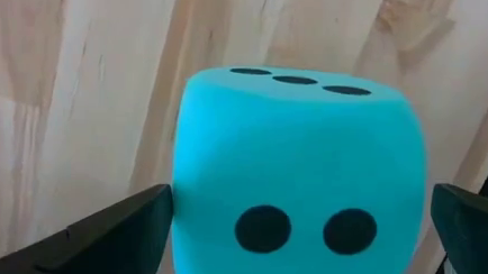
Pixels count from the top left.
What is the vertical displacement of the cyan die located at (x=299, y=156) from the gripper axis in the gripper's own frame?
Up: 1.5 cm.
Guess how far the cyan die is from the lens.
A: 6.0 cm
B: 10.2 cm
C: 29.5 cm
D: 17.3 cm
B
